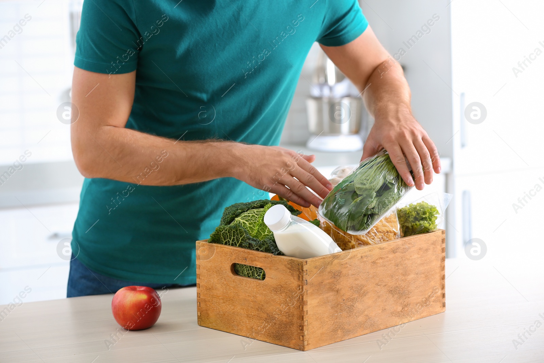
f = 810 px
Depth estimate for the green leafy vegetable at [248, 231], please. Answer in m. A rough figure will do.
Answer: 1.3
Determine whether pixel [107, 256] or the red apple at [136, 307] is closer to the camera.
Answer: red apple at [136, 307]
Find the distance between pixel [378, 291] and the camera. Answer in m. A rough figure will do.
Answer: 1.3
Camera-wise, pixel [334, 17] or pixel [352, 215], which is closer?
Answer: pixel [352, 215]
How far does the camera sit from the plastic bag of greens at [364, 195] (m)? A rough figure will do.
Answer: 1.3
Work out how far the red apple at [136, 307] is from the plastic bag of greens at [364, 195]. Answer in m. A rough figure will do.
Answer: 0.4
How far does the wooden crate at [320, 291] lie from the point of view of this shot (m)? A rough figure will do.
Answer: 1.3
